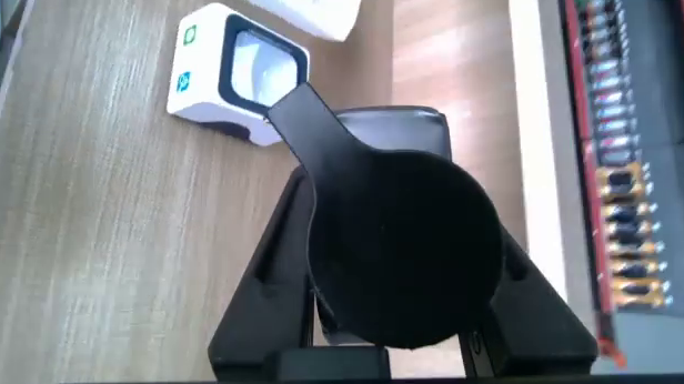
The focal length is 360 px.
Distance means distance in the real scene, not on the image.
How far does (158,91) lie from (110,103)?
42 millimetres

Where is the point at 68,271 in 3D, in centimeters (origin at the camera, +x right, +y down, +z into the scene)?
(-19.4, 5.7, 25.5)

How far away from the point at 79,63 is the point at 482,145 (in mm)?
484

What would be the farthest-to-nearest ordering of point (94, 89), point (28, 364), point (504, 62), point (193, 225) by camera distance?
point (504, 62), point (193, 225), point (94, 89), point (28, 364)

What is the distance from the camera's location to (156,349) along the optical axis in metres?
0.293

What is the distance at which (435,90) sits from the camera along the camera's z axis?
0.597m

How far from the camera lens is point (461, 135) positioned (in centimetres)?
55.3

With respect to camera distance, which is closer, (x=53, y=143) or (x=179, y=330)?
(x=53, y=143)

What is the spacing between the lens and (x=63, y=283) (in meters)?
0.252

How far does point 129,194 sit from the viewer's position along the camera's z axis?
0.954ft

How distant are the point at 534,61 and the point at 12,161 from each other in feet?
1.371

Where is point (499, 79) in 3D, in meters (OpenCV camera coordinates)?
(0.236, -0.169, 0.540)

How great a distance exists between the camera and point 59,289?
249 millimetres

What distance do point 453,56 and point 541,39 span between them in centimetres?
27.5

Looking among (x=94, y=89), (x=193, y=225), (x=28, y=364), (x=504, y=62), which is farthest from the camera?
(x=504, y=62)

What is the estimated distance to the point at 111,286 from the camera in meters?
0.274

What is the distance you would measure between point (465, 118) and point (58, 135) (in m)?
0.500

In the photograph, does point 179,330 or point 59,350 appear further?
point 179,330

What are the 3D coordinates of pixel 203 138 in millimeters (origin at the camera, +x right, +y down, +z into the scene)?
(-133, -52, 347)

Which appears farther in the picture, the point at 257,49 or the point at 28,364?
the point at 257,49

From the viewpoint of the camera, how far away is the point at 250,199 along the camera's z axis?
0.381 m

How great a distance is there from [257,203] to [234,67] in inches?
5.56

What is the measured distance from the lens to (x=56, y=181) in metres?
0.254
